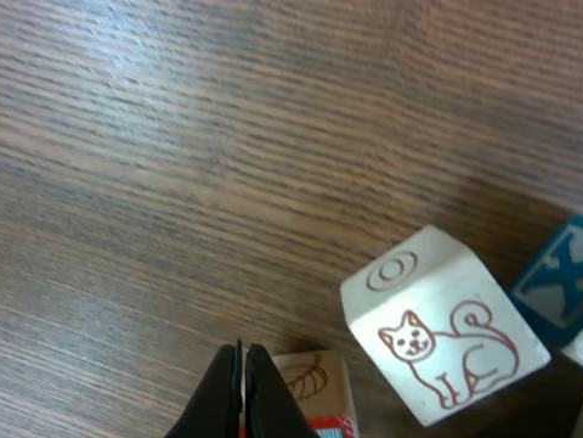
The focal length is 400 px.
The circle at (394, 269) is at a depth of 3.8 inches.
The pale cat cube at (450, 342) appears at a camera distance of 3.2 inches.
Edge to edge, the pale cat cube at (450, 342) spans 1.2 inches.
